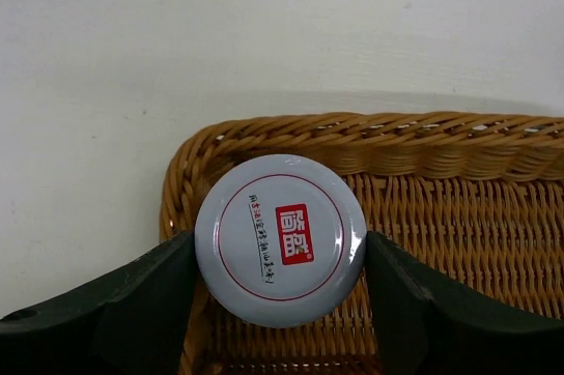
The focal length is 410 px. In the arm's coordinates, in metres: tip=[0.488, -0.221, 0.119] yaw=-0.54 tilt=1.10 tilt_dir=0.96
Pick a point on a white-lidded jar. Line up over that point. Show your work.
White-lidded jar: pixel (282, 226)
Where the gripper would land: (281, 241)
Offset right in the picture ≈ -0.001 m
Offset up in the picture ≈ 0.004 m
Picture right, in the arm's axes = (cos(yaw), sin(yaw)) = (cos(-0.54), sin(-0.54)) = (0.858, -0.514)
Picture up, in the arm's axes = (-sin(yaw), cos(yaw)) = (0.514, 0.858)
Move = offset right * picture right + offset up * picture up = -0.001 * (0.858, -0.514) + 0.004 * (0.514, 0.858) = (0.001, 0.004) m
Goal = tip + move = (0.488, -0.221) + (0.001, 0.004) = (0.489, -0.217) m
Length of the move = sqrt(0.001^2 + 0.004^2) = 0.004 m
Lined up to begin with (within 0.02 m)? 0.004 < 0.02, so yes
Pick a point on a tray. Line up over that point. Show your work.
Tray: pixel (510, 203)
Where the gripper would land: (281, 241)
Offset right in the picture ≈ 0.157 m
Offset up in the picture ≈ 0.034 m
Picture right, in the arm's axes = (cos(yaw), sin(yaw)) = (cos(-0.54), sin(-0.54)) = (0.858, -0.514)
Picture up, in the arm's axes = (-sin(yaw), cos(yaw)) = (0.514, 0.858)
Move = offset right * picture right + offset up * picture up = 0.157 * (0.858, -0.514) + 0.034 * (0.514, 0.858) = (0.152, -0.052) m
Goal = tip + move = (0.488, -0.221) + (0.152, -0.052) = (0.640, -0.273) m
Length of the move = sqrt(0.152^2 + (-0.052)^2) = 0.161 m
Lined up to begin with (within 0.02 m)? 0.161 >= 0.02, so no
